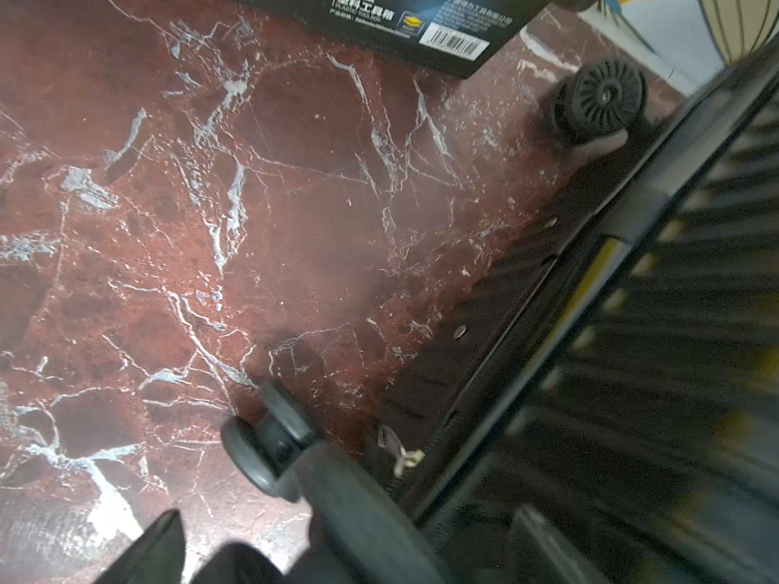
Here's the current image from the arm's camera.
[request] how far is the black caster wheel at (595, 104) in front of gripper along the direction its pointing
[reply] 0.265 m
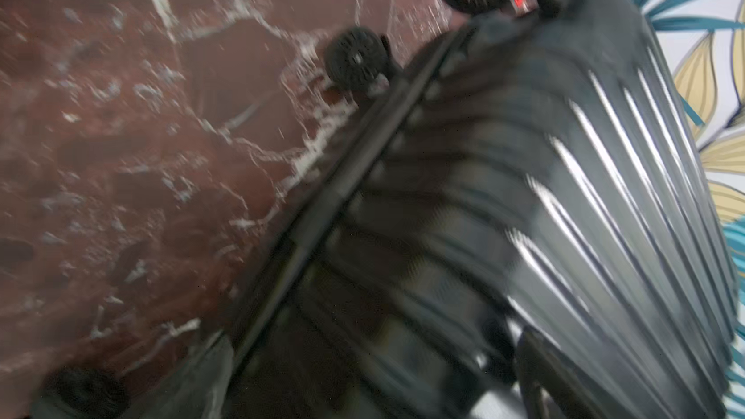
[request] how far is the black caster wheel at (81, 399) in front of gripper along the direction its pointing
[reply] 0.050 m
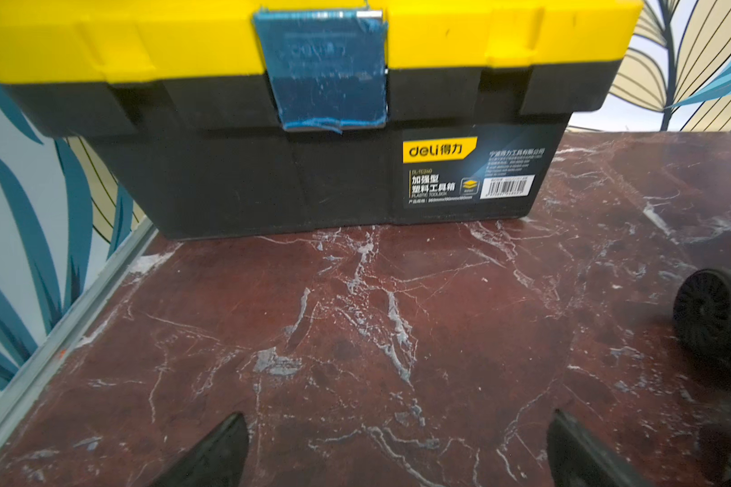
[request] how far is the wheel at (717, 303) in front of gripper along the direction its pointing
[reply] 0.086 m
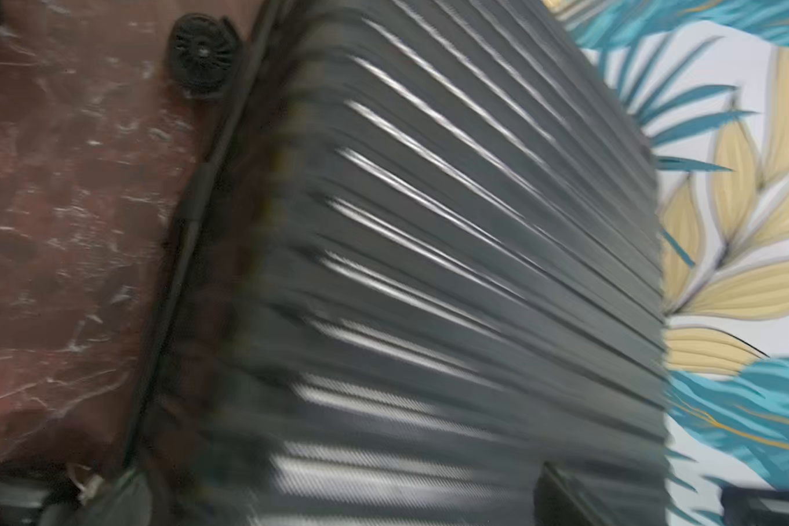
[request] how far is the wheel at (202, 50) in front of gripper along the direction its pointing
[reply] 0.315 m
